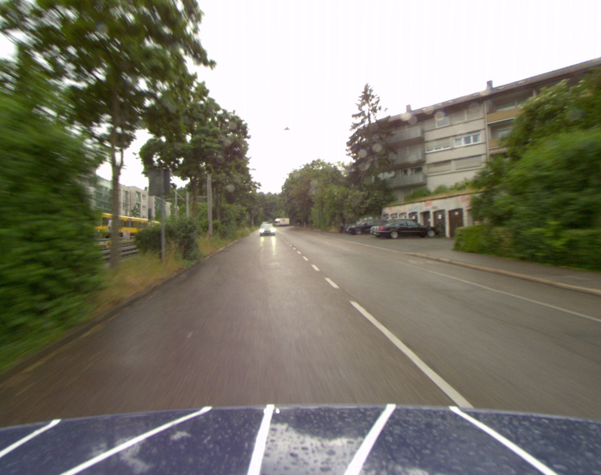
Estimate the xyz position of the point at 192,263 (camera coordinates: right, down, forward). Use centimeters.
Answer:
(-410, 97, 1312)

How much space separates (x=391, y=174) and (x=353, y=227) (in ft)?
47.7

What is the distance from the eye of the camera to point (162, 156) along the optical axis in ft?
63.8

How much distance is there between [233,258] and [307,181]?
5755 cm

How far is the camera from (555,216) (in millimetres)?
11018

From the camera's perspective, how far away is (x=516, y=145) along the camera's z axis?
25.6 m

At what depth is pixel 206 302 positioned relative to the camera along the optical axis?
24.8 ft

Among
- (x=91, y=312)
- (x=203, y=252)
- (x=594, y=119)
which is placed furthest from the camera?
(x=594, y=119)

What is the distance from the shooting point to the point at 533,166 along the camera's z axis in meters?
12.1

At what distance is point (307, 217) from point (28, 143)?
73.4m

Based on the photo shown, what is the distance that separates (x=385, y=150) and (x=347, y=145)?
18.1 feet

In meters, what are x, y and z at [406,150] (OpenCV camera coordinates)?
(13.42, -11.30, 47.19)

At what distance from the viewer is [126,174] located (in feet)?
29.0

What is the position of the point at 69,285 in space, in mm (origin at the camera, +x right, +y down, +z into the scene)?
(-3448, 718, 5058)

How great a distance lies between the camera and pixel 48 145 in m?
3.96

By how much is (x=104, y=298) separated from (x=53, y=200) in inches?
87.9

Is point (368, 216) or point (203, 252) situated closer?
point (203, 252)

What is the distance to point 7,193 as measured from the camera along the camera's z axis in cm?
384

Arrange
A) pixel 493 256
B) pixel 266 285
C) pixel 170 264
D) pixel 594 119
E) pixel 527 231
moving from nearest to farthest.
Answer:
pixel 266 285
pixel 170 264
pixel 527 231
pixel 493 256
pixel 594 119

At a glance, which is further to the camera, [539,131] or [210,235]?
[539,131]

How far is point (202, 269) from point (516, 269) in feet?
33.7

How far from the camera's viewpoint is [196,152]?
53.9 feet

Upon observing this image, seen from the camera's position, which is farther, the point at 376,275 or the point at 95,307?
the point at 376,275
